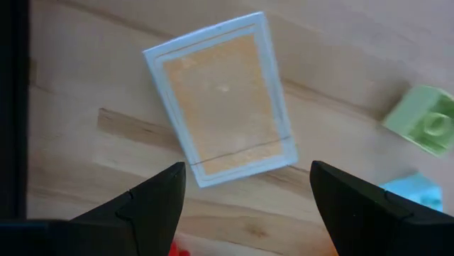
Input: Gripper-frame vertical error to the blue block?
Output: Down: 37 mm
Input: From the jaws, how far left or right is the blue block?
Output: Right: 120 mm
Input: How far in front of the end effector tip, along its axis, is the blue block?
Output: Approx. 40 mm
